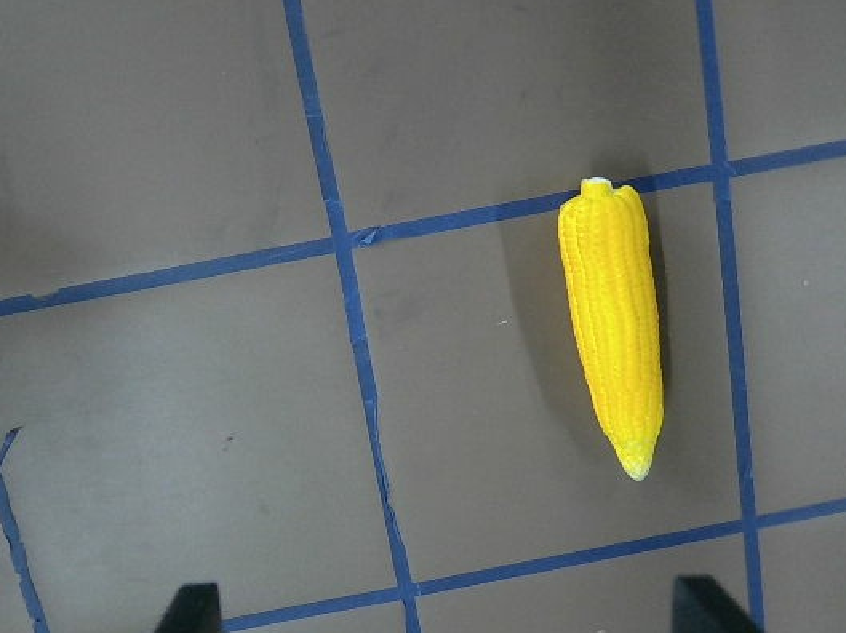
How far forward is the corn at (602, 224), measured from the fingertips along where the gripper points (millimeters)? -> 270 millimeters or so.
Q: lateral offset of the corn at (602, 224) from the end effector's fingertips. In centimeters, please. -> 10.7 centimeters to the right or so.
